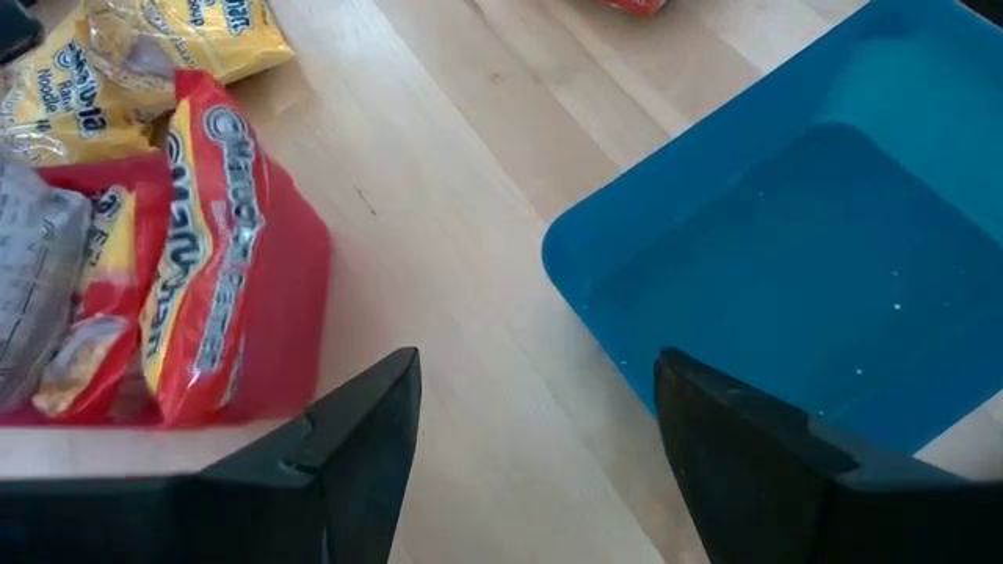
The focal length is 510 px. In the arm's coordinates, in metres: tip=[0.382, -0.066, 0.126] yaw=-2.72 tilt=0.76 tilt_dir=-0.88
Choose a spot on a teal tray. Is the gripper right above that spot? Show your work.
Teal tray: pixel (815, 282)
Going straight down, the gripper lands at: (596, 426)
Error right in the picture: about 0.102 m
Error up in the picture: about 0.062 m
Picture right, in the arm's axes = (cos(yaw), sin(yaw)) = (cos(-2.72), sin(-2.72)) = (-0.912, -0.409)
Picture up, in the arm's axes = (-sin(yaw), cos(yaw)) = (0.409, -0.912)
Move = error right * picture right + error up * picture up = 0.102 * (-0.912, -0.409) + 0.062 * (0.409, -0.912) = (-0.068, -0.098) m
New position = tip + move = (0.382, -0.066) + (-0.068, -0.098) = (0.314, -0.164) m
Distance to move = sqrt((-0.068)^2 + (-0.098)^2) = 0.119 m
Lined up (within 0.02 m)? 0.119 >= 0.02, so no
